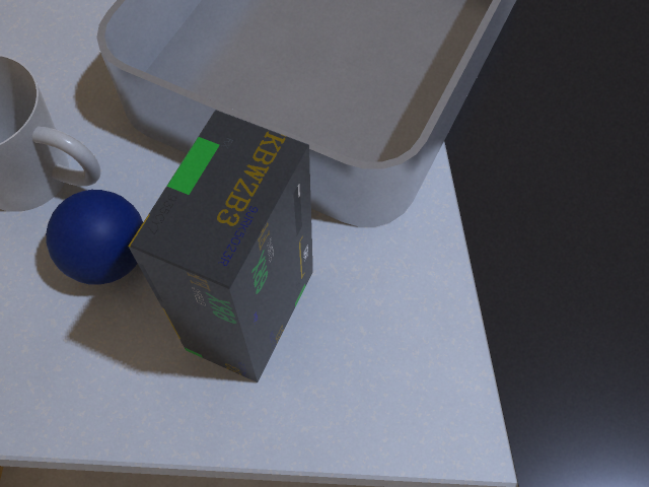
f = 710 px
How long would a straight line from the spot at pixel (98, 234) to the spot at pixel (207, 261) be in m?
0.131
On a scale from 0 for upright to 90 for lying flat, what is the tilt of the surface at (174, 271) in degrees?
1
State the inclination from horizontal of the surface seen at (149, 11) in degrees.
90
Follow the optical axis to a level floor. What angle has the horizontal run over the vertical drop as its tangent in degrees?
27
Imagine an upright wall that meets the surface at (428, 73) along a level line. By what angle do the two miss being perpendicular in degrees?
0
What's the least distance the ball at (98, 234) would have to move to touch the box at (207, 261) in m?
0.046
